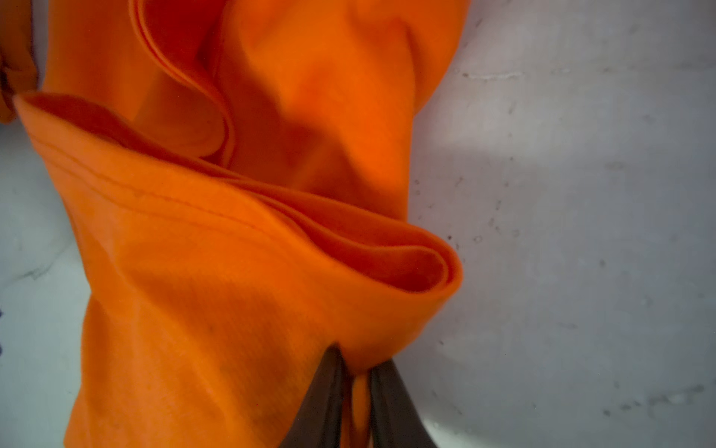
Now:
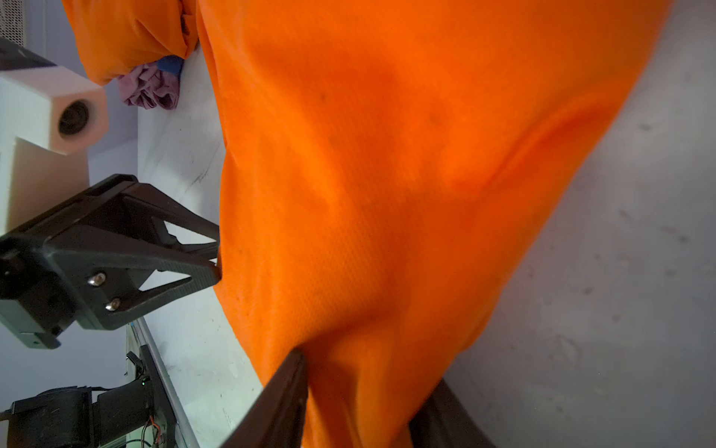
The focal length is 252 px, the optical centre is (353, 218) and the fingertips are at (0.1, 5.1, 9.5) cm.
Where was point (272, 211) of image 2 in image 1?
[161, 400]
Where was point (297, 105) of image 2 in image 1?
[186, 331]
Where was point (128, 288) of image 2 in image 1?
out of view
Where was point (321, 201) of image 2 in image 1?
[217, 409]
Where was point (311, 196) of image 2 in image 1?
[206, 399]
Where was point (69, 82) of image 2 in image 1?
out of view
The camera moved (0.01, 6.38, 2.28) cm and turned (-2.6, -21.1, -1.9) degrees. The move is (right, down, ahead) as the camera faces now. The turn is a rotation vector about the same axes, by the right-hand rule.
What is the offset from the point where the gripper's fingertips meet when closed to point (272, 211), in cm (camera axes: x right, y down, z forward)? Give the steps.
Same point in image 1: (161, 400)
Lens distortion: small, but non-square pixels can throw off triangulation
Estimated depth ~ 9.6 cm
Right of the camera = (x - centre x) * depth / focal length = (272 - 353) * 9.6 / 252 = -3.1 cm
Down from the camera = (y - centre y) * depth / focal length = (211 - 218) * 9.6 / 252 = -0.3 cm
Offset = (right, down, depth) - fingertips = (-3.1, -0.3, 9.6) - (0.1, 5.1, 9.5) = (-3.2, -5.4, 0.1) cm
Between the fingers? no
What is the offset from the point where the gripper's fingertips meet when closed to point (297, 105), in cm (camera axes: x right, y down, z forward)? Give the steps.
Same point in image 1: (186, 331)
Lens distortion: small
Without the rotation = (186, 331) rotated by (2.6, 21.1, 1.9) degrees = (296, 299)
Parallax in y = 299 - 105 = 194 px
Pixels from centre = 299 - 218 = 81 px
Depth = (focal length * move down - pixels from centre * move ahead) / parallax = (252 * 6.38 - 81 * 2.28) / 194 = (1607.76 - 184.68) / 194 = 1423.08 / 194 = 7.3 cm
Right of the camera ~ -1.6 cm
Down from the camera ~ -3.1 cm
Offset = (right, down, depth) - fingertips = (-1.6, -3.1, 7.3) - (0.1, 5.1, 9.5) = (-1.7, -8.2, -2.2) cm
Between the fingers? no
